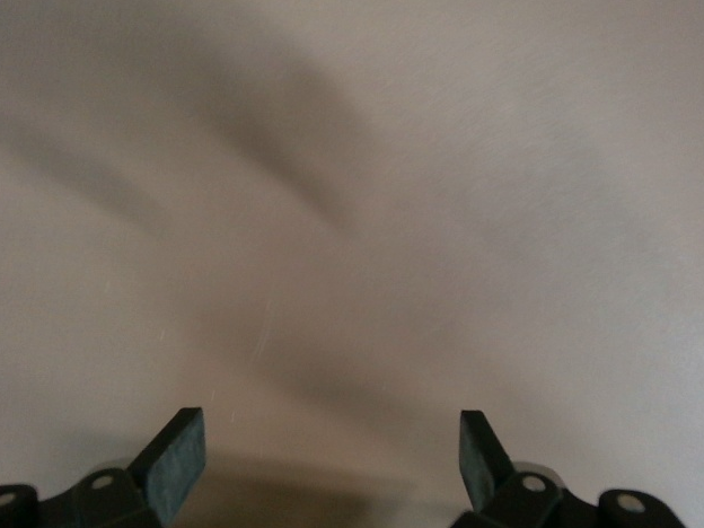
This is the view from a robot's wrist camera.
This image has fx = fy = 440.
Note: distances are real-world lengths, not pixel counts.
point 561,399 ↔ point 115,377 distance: 0.31 m.
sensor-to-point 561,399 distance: 0.31 m.
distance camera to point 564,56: 0.18 m.
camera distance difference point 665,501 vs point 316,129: 0.21 m.
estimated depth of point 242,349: 0.27 m.
